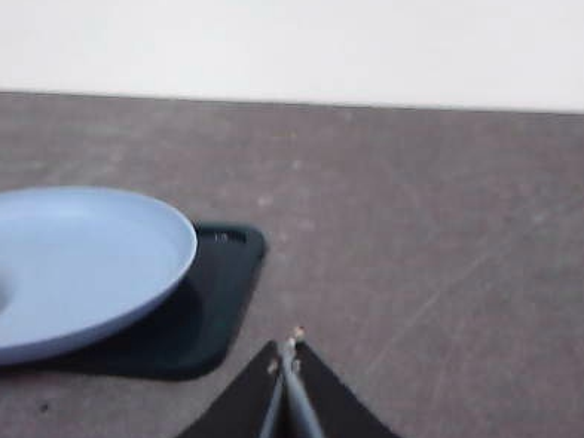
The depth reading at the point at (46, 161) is 61.8 cm.
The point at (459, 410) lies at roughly 32.5 cm from the camera.
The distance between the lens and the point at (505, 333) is 38.3 cm.
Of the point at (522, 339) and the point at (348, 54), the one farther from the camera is the point at (348, 54).
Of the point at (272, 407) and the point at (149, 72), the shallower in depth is the point at (272, 407).
